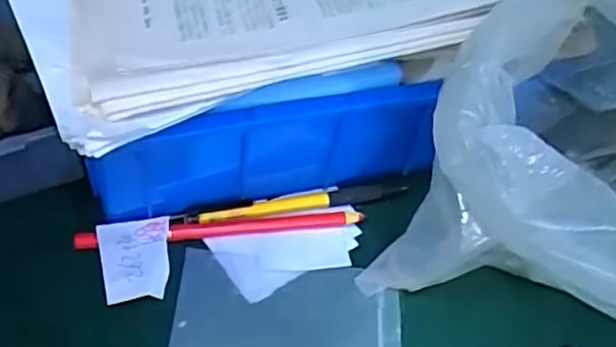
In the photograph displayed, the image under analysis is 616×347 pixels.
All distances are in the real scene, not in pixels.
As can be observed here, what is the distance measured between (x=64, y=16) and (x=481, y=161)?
0.799 feet

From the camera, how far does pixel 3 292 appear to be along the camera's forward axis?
348 millimetres

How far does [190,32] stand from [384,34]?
10.3cm

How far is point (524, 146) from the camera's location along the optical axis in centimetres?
25.8

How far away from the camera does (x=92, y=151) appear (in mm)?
308

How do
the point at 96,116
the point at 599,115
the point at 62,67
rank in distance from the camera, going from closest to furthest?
1. the point at 96,116
2. the point at 62,67
3. the point at 599,115

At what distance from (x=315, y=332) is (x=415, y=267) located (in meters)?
0.07

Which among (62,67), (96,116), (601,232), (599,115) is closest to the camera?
(601,232)

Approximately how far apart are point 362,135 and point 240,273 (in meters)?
0.11

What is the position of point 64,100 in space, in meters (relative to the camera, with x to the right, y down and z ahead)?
(-0.121, -0.036, 0.328)

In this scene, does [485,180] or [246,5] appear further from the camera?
[246,5]

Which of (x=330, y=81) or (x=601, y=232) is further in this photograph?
(x=330, y=81)

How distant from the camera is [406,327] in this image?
0.37 m

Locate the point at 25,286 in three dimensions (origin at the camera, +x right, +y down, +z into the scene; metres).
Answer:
(-0.153, 0.061, 0.352)

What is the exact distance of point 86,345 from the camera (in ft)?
1.11

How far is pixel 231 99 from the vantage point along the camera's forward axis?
32.9 centimetres

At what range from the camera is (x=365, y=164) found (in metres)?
0.42

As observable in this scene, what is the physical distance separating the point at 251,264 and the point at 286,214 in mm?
41

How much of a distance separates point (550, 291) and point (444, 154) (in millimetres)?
153

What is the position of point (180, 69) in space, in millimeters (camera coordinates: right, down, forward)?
(-62, -50, 322)

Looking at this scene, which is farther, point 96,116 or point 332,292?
point 332,292

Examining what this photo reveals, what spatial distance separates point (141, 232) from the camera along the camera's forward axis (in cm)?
37.9

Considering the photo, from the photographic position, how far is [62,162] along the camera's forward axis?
379 mm
